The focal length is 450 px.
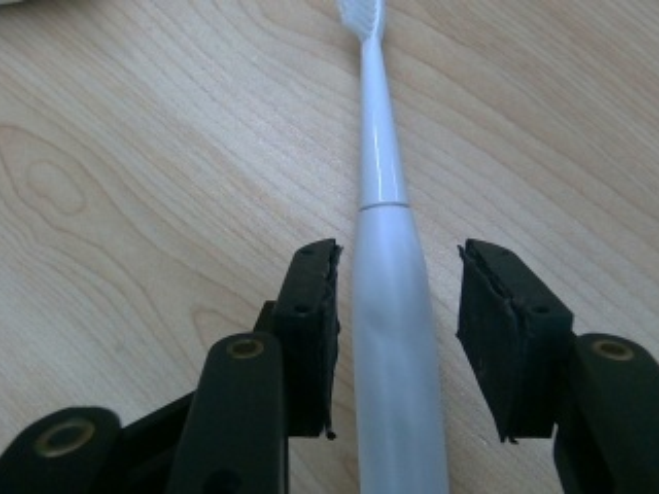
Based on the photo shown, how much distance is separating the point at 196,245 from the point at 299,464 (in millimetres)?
77

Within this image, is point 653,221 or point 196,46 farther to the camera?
point 196,46

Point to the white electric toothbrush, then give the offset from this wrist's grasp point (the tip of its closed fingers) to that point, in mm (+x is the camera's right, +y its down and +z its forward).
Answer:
(386, 256), offset (-1, -6, 10)

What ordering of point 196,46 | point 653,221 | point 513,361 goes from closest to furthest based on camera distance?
point 513,361 < point 653,221 < point 196,46

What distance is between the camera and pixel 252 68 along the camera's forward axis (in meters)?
0.159

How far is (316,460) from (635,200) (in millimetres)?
134

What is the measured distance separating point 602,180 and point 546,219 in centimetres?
2.4

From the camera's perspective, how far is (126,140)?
0.521ft

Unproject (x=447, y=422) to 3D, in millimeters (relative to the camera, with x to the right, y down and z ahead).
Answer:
(37, 55, 136)

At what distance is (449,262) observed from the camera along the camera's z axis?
144mm

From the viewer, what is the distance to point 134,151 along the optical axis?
0.518 feet

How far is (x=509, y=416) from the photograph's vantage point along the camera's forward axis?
7.4cm

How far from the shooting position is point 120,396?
0.479 ft

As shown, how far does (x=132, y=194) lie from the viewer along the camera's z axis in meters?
0.156

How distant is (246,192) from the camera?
0.500ft

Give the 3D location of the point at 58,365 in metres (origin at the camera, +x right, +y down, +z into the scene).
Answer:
(-0.087, 0.038, 0.149)

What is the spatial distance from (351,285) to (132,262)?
7.4 cm

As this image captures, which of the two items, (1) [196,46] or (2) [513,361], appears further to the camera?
(1) [196,46]
